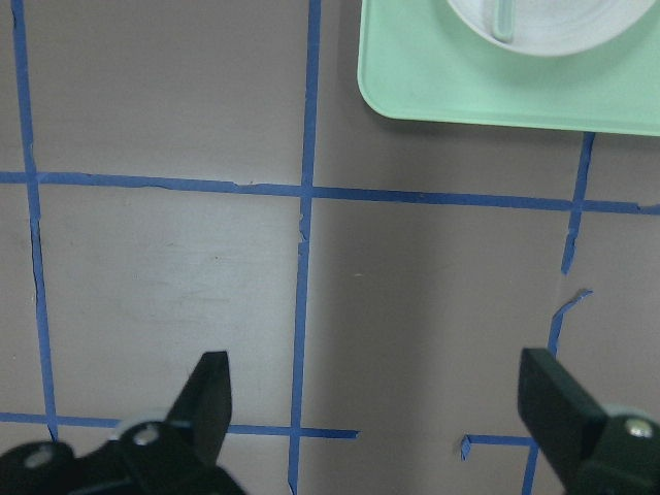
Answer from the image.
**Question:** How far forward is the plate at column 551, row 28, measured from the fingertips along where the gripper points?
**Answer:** 273 mm.

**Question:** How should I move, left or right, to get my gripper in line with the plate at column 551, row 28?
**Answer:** Right.

